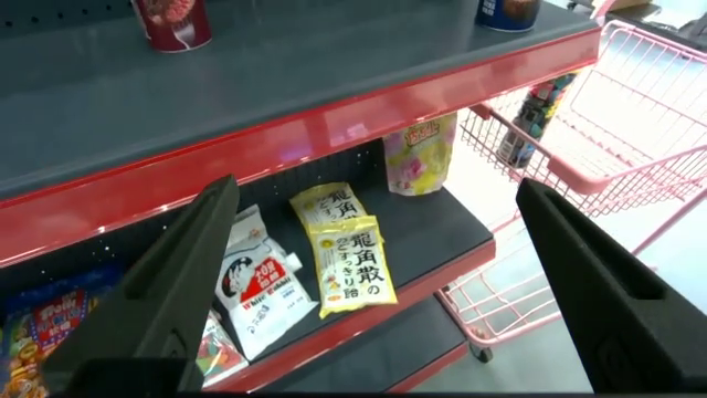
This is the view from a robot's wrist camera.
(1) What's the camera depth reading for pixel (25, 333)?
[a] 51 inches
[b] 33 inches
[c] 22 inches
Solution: c
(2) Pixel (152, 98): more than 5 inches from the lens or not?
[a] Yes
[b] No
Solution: a
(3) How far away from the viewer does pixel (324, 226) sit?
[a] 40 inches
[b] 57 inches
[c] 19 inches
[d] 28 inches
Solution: d
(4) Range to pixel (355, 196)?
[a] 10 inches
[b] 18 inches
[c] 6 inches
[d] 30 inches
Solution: d
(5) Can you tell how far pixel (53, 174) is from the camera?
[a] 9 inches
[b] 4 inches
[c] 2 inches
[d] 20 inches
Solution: a
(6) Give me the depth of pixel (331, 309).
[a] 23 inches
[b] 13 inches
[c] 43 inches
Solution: a
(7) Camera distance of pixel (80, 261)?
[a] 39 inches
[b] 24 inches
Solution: b
